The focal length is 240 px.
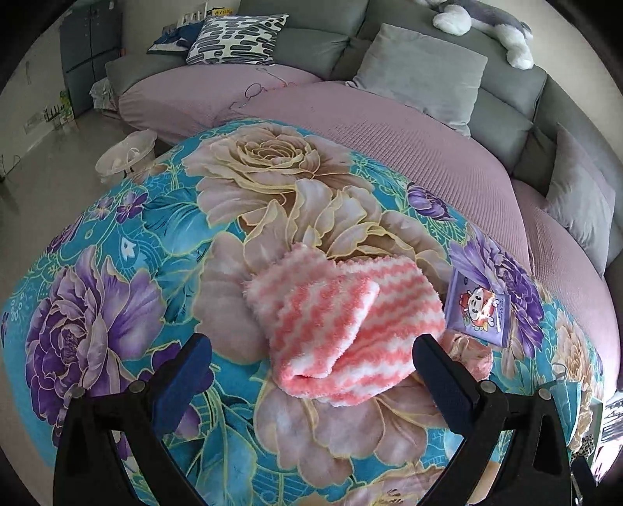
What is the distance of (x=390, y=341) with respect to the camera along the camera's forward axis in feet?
0.524

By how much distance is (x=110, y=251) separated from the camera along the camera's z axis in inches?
7.18

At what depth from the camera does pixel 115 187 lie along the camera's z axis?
0.762 feet

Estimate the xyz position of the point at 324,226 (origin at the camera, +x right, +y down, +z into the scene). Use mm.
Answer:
(14, -41, 237)

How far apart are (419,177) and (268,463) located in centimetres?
41.4

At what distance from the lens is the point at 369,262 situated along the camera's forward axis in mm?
217

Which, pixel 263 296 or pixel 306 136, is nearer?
pixel 263 296

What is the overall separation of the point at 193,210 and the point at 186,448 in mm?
216

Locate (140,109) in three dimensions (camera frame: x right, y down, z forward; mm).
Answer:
(-647, -603, 581)

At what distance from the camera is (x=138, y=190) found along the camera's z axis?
22.8cm

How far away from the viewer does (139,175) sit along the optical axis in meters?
0.245

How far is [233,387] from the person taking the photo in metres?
0.153

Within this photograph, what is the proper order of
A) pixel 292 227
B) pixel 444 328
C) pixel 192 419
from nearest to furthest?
pixel 192 419, pixel 444 328, pixel 292 227

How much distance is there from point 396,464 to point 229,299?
19.4cm

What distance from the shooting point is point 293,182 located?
0.871 ft

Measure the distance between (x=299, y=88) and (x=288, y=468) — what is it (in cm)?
73.6

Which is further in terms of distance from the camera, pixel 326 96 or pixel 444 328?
pixel 326 96
